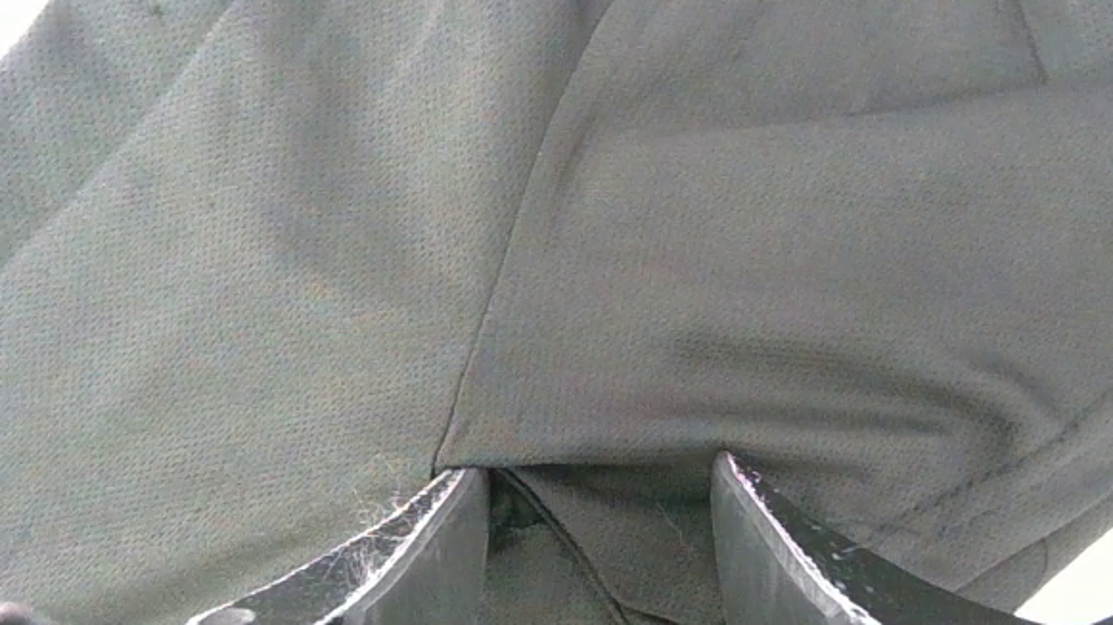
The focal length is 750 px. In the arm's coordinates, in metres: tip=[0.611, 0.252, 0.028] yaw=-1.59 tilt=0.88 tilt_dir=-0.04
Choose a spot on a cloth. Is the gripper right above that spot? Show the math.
Cloth: pixel (581, 204)
Going straight down, the gripper lands at: (599, 478)
Error right in the image ≈ -0.003 m
Error up in the image ≈ 0.055 m
Image right, in the arm's axes = (cos(yaw), sin(yaw)) = (cos(-1.59), sin(-1.59)) = (-0.019, -1.000)
Image up, in the arm's axes = (-sin(yaw), cos(yaw)) = (1.000, -0.019)
Move = error right * image right + error up * image up = -0.003 * (-0.019, -1.000) + 0.055 * (1.000, -0.019) = (0.055, 0.002) m
Goal = tip + move = (0.611, 0.252) + (0.055, 0.002) = (0.666, 0.254) m
Length of the move = sqrt(0.055^2 + 0.002^2) = 0.055 m
Lined up (within 0.02 m)? 0.055 >= 0.02, so no
